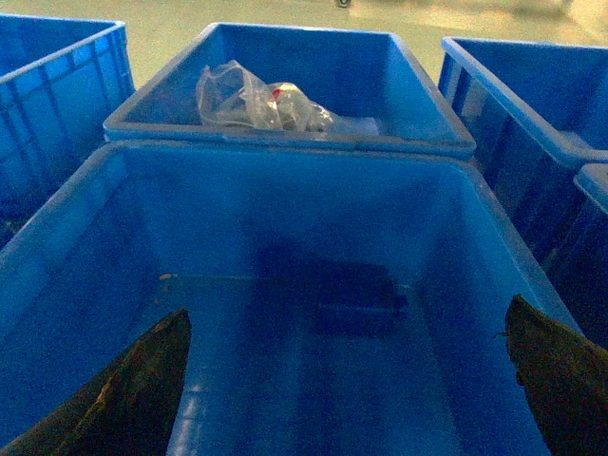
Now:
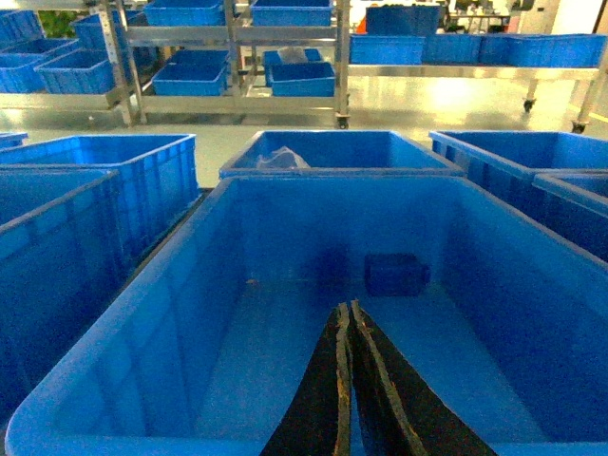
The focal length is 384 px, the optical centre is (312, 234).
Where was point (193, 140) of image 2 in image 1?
[121, 31]
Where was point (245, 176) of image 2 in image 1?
[139, 141]
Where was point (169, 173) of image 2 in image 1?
[77, 88]
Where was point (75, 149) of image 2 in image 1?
out of view
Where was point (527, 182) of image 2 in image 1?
[567, 173]
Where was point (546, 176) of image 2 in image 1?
[600, 172]
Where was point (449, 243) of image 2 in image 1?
[435, 257]
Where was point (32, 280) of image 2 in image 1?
out of view
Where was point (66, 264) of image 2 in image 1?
out of view
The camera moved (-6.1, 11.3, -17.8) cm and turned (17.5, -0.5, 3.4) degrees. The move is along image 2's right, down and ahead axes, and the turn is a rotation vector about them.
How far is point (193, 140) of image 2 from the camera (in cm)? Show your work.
Match in image 1: (121, 31)
Lens distortion: small
With the camera's turn undone = (121, 31) rotated by (-17.5, 0.5, -3.4) degrees = (136, 174)
Disparity in x = 136 − 193 = -57 px
Pixels from centre = 136 − 312 = -176 px
Depth = (focal length × move right − pixels from centre × move ahead) ÷ disparity = (384 × (-6.1) − (-176) × (-17.8)) ÷ (-57) = (-2342.4 − 3132.8) ÷ (-57) = -5475.2 ÷ (-57) = 96.1 cm
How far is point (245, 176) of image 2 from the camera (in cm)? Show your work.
Match in image 1: (139, 141)
Lens distortion: small
With the camera's turn undone = (139, 141) rotated by (-17.5, 0.5, -3.4) degrees = (145, 270)
Disparity in x = 145 − 245 = -100 px
Pixels from centre = 145 − 312 = -167 px
Depth = (focal length × move right − pixels from centre × move ahead) ÷ disparity = (384 × (-6.1) − (-167) × (-17.8)) ÷ (-100) = (-2342.4 − 2972.6) ÷ (-100) = -5315 ÷ (-100) = 53.1 cm
